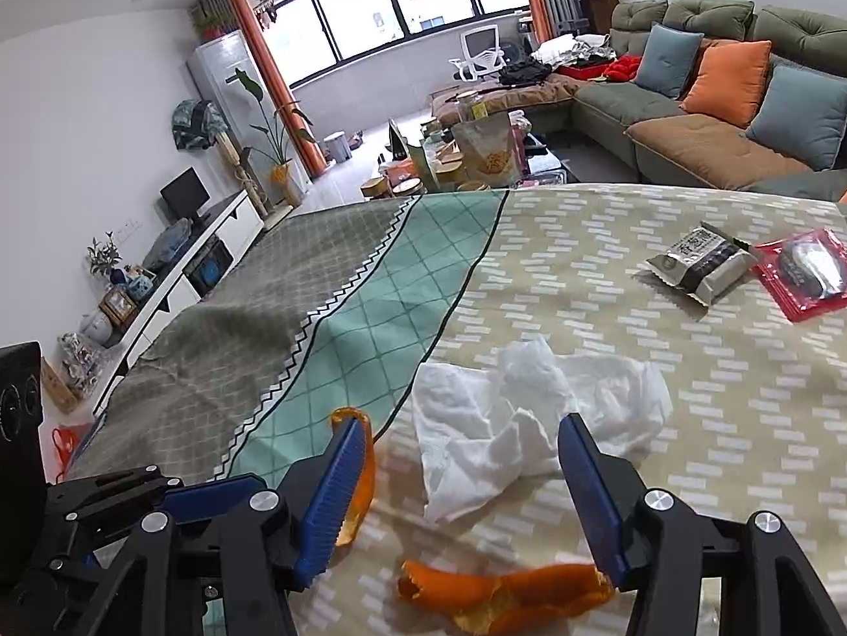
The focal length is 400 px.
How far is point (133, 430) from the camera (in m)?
0.229
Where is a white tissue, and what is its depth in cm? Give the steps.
Position in the image: (485, 428)
Endpoints: (522, 343), (550, 472)
Size in pixels = √((550 − 522)² + (472 − 343)²) = 132 px
True size ≈ 5.1 cm
Distance from the camera = focal length × true size / size in pixels = 400 × 5.1 / 132 = 15.5 cm
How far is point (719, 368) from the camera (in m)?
0.150
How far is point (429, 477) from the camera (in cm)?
13.3
